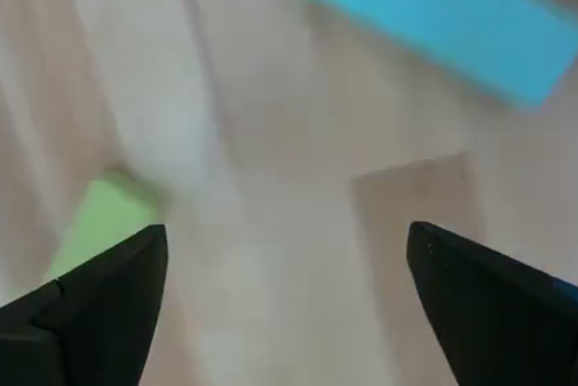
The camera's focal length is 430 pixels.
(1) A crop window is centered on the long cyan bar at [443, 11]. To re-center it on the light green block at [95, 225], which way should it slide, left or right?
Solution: left
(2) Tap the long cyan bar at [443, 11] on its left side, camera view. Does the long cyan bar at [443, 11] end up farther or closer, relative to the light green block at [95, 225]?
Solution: farther
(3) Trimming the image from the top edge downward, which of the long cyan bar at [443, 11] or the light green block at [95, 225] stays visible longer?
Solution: the light green block
